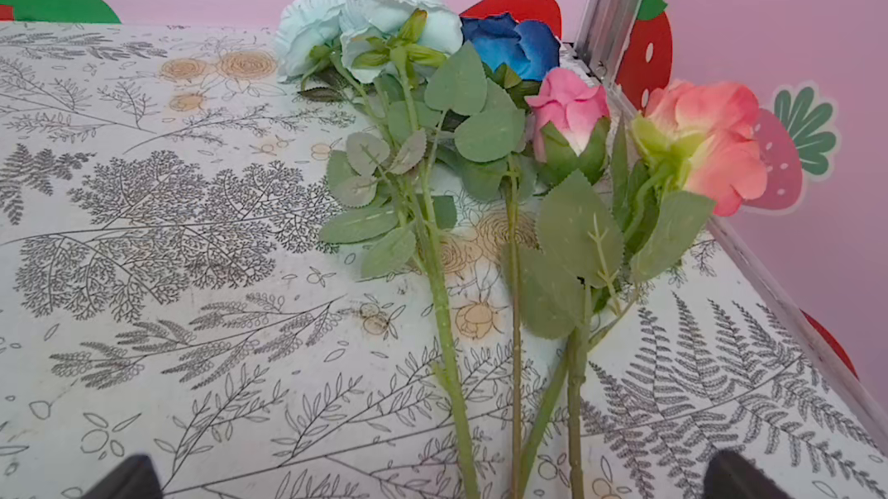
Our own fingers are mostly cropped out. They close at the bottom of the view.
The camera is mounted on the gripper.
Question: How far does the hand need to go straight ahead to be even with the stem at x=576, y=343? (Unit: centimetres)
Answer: Around 11.3 centimetres forward.

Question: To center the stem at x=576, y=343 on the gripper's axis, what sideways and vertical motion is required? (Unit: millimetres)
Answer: It's 62 millimetres right and 75 millimetres down.

